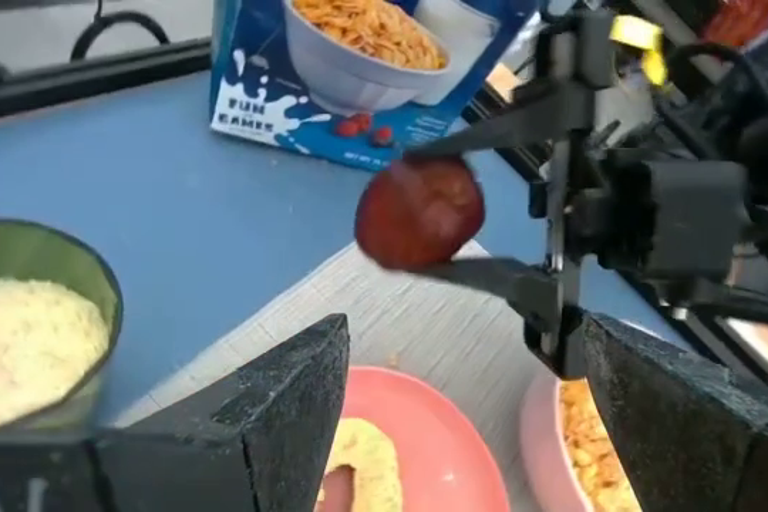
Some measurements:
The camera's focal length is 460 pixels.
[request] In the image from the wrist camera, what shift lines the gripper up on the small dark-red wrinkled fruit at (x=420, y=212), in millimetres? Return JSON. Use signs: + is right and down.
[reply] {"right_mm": -15, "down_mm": -1}
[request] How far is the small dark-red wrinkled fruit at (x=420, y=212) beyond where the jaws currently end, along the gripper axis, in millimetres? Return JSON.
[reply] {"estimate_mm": 120}
